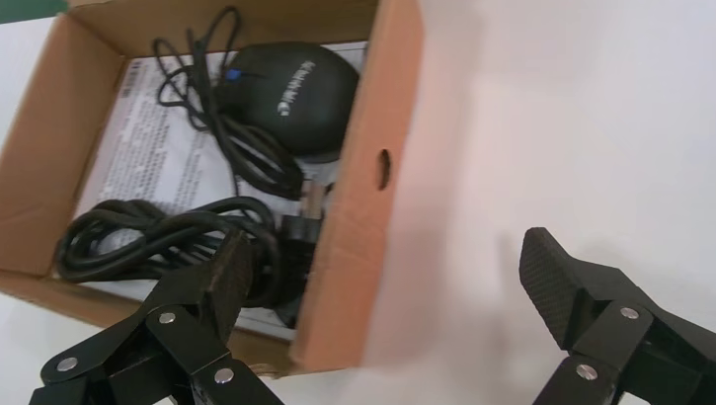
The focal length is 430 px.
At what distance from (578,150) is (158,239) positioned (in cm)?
20.3

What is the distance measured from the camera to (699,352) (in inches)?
3.42

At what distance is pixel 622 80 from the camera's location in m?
0.188

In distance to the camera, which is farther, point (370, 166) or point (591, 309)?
point (370, 166)

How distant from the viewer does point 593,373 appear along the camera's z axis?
0.077m

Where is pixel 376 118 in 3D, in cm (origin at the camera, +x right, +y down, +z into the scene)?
(0.8, -3.5, 18.1)

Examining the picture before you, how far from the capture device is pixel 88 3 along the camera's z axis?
0.273 m

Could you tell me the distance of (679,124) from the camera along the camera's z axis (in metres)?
0.175

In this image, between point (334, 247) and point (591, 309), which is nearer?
point (591, 309)

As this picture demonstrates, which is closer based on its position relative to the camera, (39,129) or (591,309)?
(591,309)

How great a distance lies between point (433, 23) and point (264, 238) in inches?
5.68

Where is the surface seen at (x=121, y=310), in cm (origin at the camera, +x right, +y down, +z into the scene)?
(-12.1, 5.5, 21.8)

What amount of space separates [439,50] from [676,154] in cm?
11.8

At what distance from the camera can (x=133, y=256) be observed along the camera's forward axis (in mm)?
221

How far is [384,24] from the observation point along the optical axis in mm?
181

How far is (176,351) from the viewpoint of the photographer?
87mm

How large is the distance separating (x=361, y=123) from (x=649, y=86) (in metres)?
0.125
